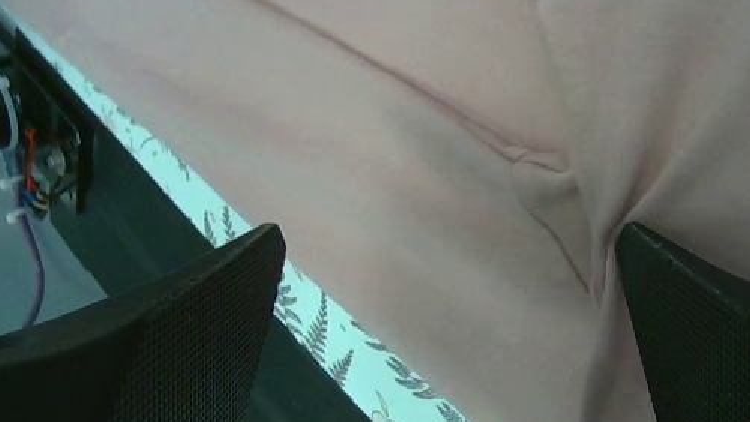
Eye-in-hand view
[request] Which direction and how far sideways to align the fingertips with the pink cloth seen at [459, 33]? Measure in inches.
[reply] right by 0.1
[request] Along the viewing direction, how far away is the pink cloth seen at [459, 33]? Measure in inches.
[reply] 7.1
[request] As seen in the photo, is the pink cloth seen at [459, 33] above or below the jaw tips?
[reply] above
